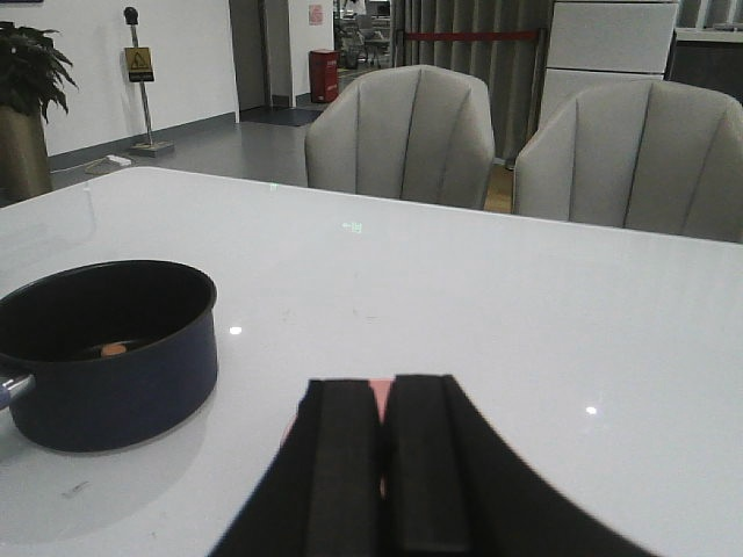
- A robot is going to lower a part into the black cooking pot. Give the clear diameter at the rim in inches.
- 6.4 inches.
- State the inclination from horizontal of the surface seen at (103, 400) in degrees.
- 83 deg.
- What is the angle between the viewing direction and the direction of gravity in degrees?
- 64 deg.
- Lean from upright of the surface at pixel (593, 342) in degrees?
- 90 deg.
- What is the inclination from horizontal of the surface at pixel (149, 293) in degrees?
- 88 deg.
